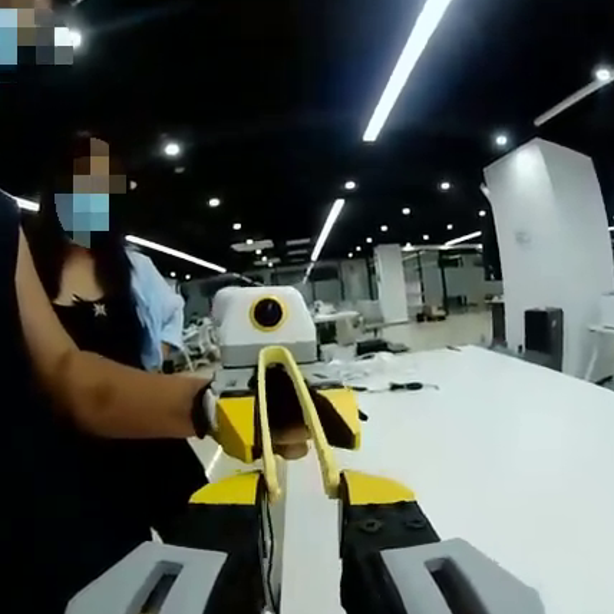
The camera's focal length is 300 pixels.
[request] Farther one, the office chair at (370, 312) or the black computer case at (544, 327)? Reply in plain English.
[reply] Depth comparison of the office chair at (370, 312) and the black computer case at (544, 327): the farther is the office chair.
